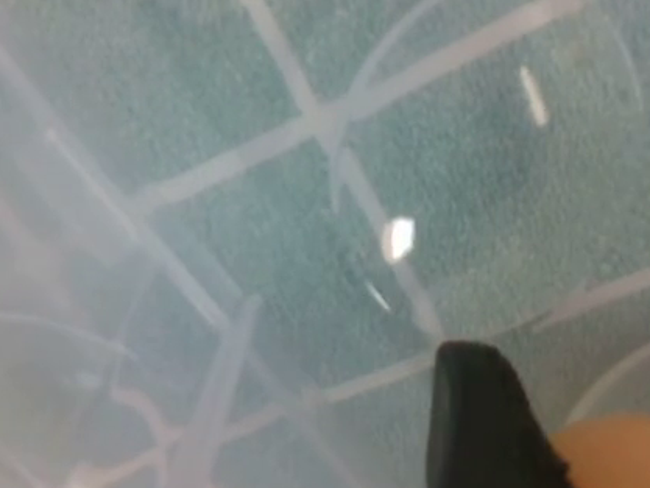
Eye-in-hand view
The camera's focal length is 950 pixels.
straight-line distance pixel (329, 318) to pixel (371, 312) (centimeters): 0.6
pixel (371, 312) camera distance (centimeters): 13.4
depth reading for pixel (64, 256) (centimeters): 14.4
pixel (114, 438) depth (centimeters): 15.8
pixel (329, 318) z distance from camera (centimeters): 13.6
